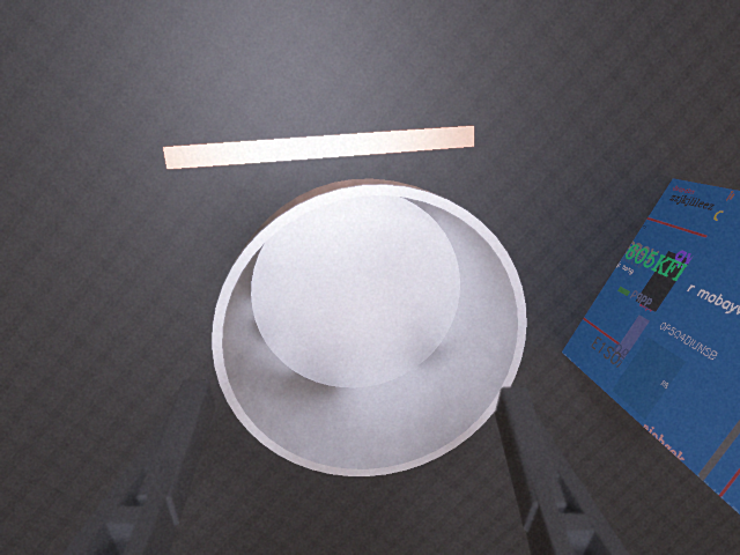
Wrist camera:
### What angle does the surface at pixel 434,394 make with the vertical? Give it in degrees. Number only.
7

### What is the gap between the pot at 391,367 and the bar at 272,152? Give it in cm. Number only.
1.1

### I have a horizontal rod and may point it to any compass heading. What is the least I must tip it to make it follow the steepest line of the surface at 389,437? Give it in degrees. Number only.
86

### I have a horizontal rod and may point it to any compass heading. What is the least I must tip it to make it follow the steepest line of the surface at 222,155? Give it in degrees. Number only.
0

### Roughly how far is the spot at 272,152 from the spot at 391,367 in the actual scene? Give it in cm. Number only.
12.0

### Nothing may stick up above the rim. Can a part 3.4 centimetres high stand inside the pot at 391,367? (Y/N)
Y.

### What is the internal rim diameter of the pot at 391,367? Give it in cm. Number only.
11.3

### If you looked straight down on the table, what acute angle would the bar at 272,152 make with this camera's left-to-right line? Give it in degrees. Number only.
3

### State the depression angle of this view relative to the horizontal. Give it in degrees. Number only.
70

